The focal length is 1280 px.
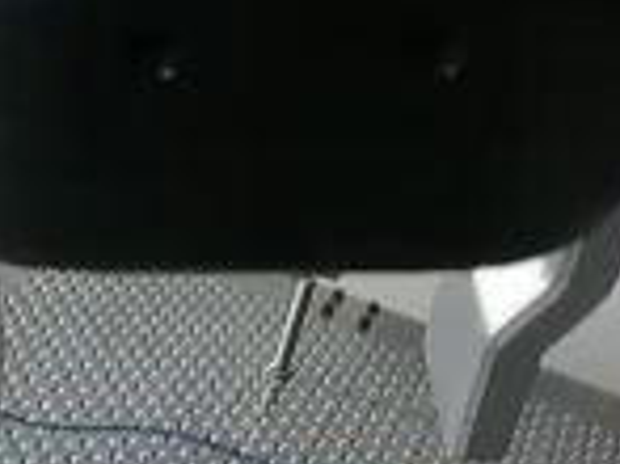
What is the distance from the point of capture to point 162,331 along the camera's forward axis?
0.893 metres

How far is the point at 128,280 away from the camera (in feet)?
3.113

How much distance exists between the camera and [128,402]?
80.1 cm

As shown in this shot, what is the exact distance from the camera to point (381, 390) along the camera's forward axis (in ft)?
2.971

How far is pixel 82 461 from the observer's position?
2.398 ft

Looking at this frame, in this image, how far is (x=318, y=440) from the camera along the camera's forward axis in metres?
0.822

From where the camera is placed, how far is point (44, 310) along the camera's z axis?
87.5cm
